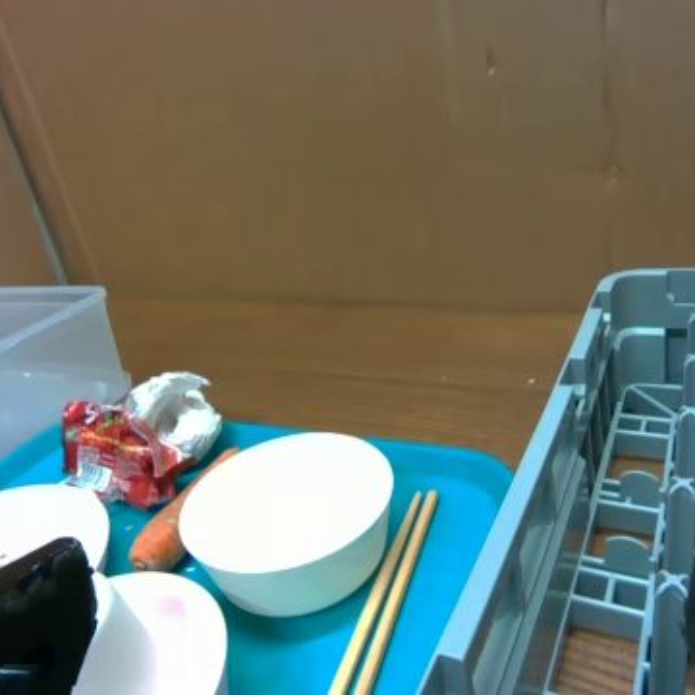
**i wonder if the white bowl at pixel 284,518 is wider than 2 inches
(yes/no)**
Yes

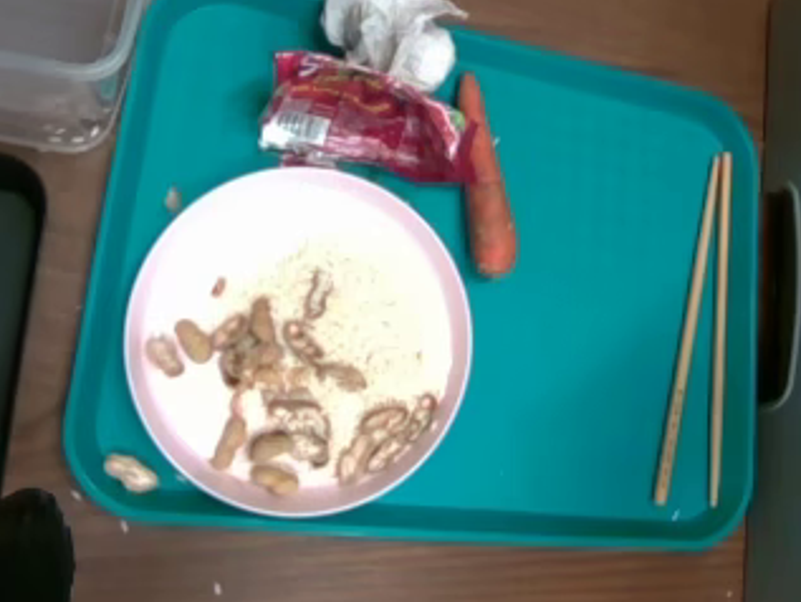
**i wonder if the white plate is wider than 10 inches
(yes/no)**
No

